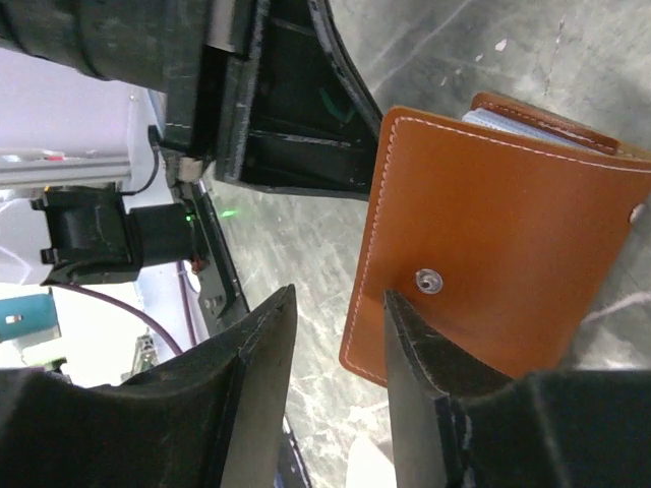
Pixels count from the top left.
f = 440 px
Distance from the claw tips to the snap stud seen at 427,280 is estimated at 31 mm.
